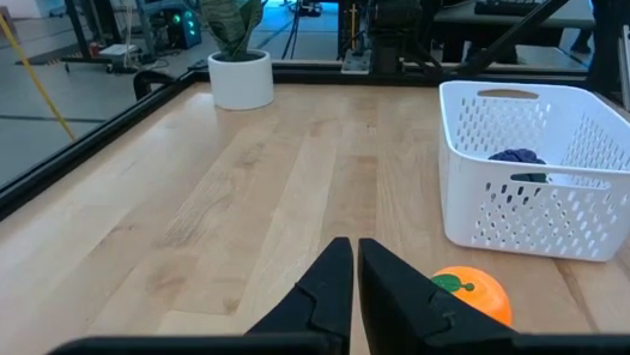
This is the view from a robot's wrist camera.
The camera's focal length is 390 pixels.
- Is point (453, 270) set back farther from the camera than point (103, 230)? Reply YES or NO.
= NO
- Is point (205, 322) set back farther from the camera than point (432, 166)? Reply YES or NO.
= NO
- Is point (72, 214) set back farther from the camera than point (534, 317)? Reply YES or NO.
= YES
